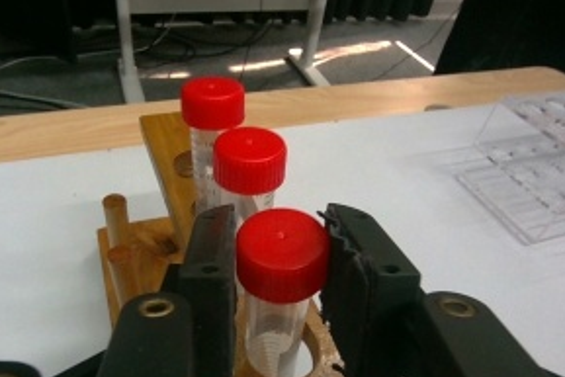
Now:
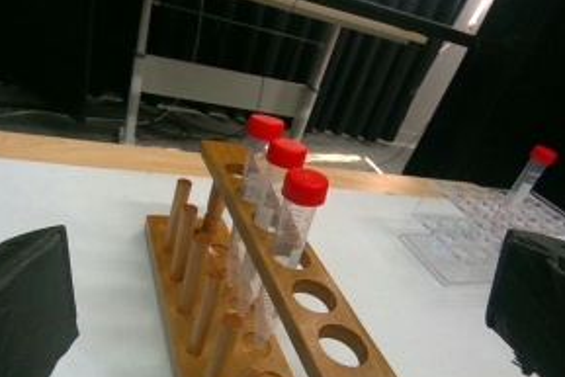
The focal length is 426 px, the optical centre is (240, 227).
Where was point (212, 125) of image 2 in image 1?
[219, 37]
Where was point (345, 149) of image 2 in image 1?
[371, 36]
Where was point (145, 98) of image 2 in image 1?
[139, 19]
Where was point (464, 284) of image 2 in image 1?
[554, 238]
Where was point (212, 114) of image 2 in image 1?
[216, 23]
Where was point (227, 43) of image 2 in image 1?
out of view
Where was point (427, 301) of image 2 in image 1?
[504, 278]
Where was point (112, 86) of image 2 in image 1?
[102, 13]
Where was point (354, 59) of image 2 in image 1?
out of view
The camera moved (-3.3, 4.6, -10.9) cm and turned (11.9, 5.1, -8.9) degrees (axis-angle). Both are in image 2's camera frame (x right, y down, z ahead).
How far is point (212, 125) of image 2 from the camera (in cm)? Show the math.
In image 1: (219, 37)
Lens distortion: small
Corrected for the turn = (219, 37) rotated by (-11.9, -5.1, 8.9) degrees = (205, 131)
Parallax in x = 205 - 212 = -7 px, too small to triangulate
Depth by eye ≈ 221.0 cm
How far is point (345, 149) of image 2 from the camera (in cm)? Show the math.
In image 1: (371, 36)
Lens distortion: small
Corrected for the turn = (371, 36) rotated by (-11.9, -5.1, 8.9) degrees = (343, 155)
Parallax in y = 155 - 149 = 6 px, too small to triangulate
Depth by eye ≈ 248.8 cm
